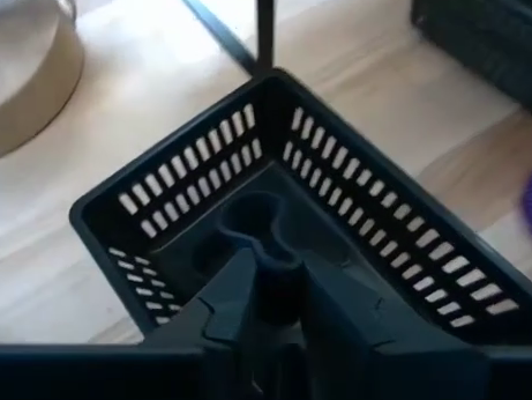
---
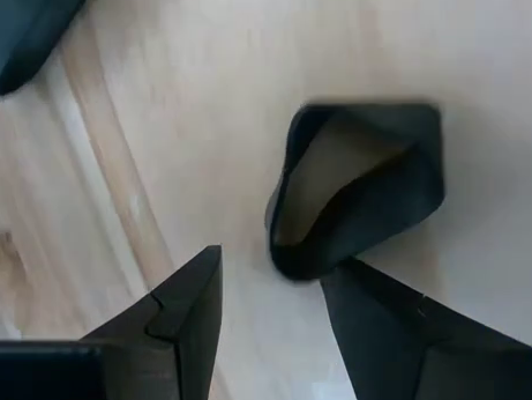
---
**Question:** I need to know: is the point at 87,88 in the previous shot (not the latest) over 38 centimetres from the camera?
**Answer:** No

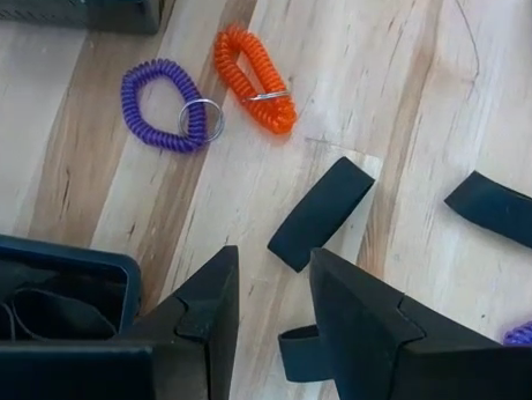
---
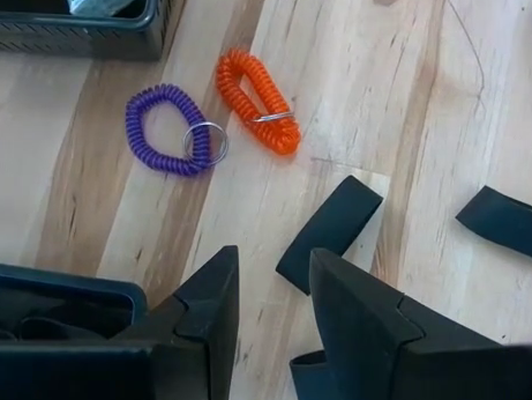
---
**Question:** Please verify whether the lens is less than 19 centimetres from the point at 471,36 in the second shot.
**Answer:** Yes

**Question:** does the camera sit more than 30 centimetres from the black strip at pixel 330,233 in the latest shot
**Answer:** No

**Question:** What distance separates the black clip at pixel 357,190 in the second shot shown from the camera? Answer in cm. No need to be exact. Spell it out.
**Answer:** Ten centimetres

